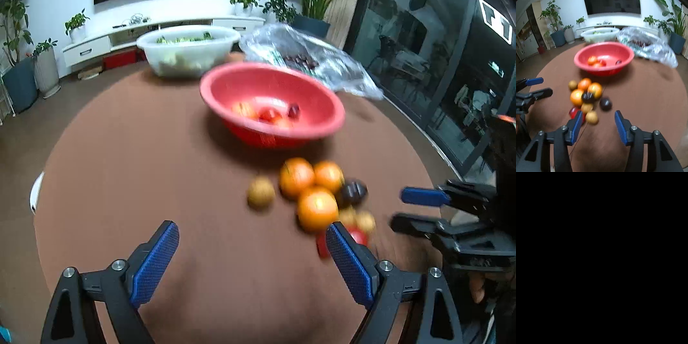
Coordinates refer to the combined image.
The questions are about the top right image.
In reality, the dark plum at pixel (x=605, y=103) is 27 millimeters wide.
The 3D distance between the red bowl at pixel (x=601, y=72) and the dark plum at pixel (x=605, y=103) comes to 84 millimeters.
The range from the camera to the dark plum at pixel (x=605, y=103) is 169 millimeters.
